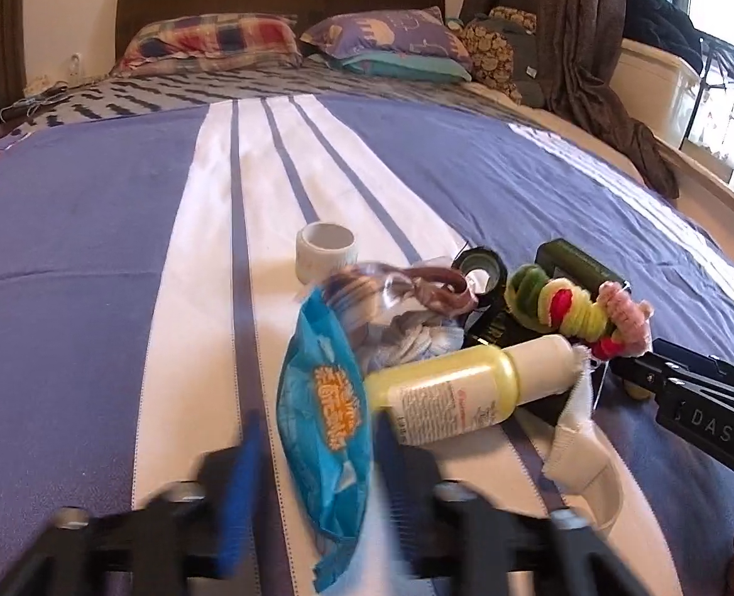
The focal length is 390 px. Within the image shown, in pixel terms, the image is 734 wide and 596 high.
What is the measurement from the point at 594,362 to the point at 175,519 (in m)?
0.176

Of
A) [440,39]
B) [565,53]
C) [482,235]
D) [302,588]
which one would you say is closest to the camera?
[302,588]

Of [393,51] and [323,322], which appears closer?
[323,322]

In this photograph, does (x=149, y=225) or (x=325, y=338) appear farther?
(x=149, y=225)

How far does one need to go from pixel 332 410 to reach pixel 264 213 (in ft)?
0.665

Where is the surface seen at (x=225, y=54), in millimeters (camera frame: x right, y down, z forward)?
(-449, -845, 1069)

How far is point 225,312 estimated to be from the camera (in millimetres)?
184

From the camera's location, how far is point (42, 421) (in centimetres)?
11.3

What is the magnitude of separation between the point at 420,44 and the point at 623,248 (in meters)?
1.305

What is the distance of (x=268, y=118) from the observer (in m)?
0.517

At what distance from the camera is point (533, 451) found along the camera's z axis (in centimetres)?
14.2

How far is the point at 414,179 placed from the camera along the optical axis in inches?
14.26

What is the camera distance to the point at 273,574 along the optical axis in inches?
3.68

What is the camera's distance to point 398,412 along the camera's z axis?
0.402 ft

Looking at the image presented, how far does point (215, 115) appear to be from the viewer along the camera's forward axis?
20.85 inches

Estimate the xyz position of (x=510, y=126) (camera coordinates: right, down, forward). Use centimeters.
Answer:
(34.9, -40.7, 81.4)

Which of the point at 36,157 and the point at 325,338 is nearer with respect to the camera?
the point at 325,338

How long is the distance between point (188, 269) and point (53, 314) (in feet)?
0.283

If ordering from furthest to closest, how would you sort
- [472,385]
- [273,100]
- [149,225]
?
[273,100] > [149,225] > [472,385]

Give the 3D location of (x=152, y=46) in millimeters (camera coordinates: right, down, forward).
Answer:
(-699, -891, 975)

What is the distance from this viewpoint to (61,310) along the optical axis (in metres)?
0.165

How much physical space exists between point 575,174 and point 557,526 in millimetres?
645

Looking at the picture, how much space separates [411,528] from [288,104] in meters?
0.675
